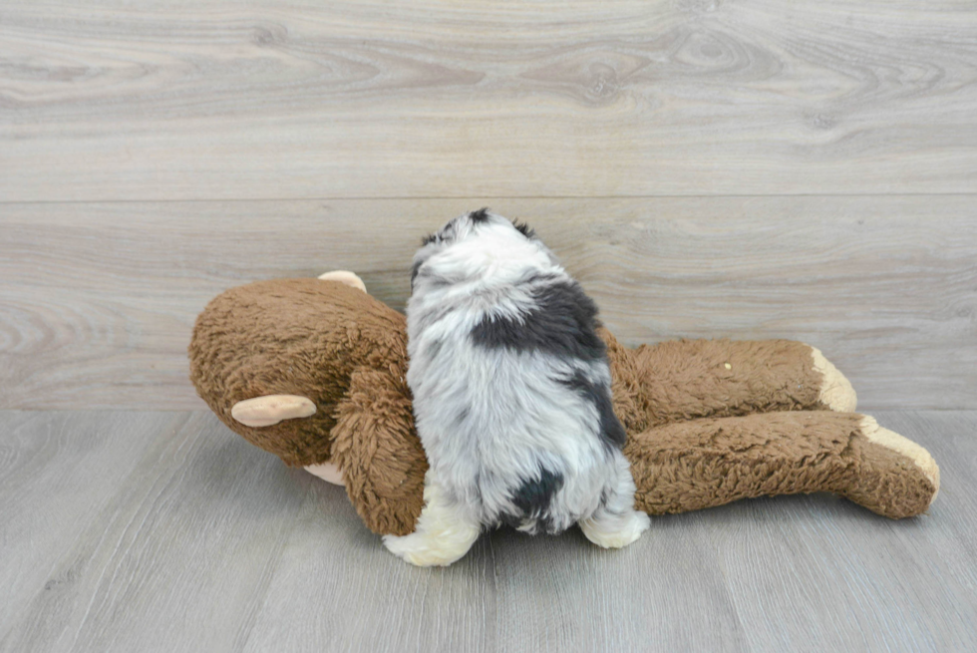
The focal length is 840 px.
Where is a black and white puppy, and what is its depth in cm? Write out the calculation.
Pixel: (509, 395)
Opposite edges: (474, 212), (536, 532)
Size in the image = √((536 - 474)² + (532 - 212)²) = 326 px
Actual size ≈ 23.6 cm
Distance from the camera = focal length × actual size / size in the image = 840 × 23.6 / 326 = 60.8 cm
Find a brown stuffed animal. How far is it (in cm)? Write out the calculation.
Pixel: (662, 404)
Opposite edges: (195, 368), (931, 458)
Size in the image = √((931 - 195)² + (458 - 368)²) = 741 px
Actual size ≈ 59.2 cm
Distance from the camera = focal length × actual size / size in the image = 840 × 59.2 / 741 = 67.1 cm
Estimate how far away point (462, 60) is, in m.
0.71
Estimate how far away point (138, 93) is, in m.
0.73
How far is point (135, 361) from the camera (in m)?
0.84
